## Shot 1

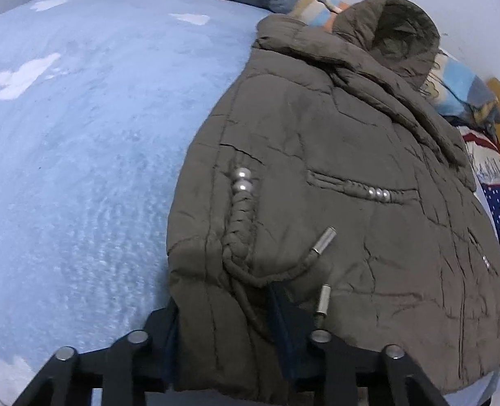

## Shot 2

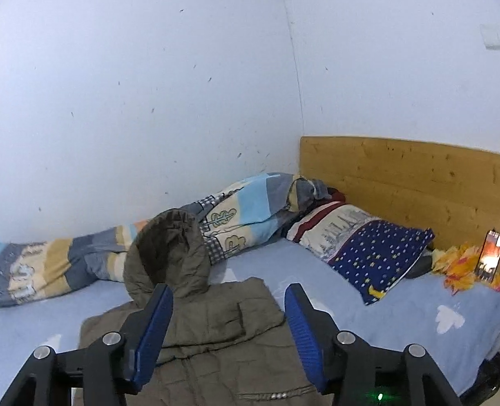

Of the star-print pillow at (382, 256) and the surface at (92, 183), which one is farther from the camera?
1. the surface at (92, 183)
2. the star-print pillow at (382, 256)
1. the surface at (92, 183)
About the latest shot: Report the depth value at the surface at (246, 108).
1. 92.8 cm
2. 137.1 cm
2. 137.1 cm
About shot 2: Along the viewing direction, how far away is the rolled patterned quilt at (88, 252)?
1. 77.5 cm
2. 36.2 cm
1. 77.5 cm
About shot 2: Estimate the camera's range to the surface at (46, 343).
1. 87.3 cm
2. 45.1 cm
2. 45.1 cm
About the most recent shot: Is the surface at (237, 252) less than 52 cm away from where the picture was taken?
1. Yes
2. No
2. No
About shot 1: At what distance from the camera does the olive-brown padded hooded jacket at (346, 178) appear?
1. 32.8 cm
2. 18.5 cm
2. 18.5 cm
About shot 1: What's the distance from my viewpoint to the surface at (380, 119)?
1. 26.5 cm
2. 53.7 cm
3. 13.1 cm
1. 26.5 cm
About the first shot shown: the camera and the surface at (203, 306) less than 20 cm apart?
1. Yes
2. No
1. Yes
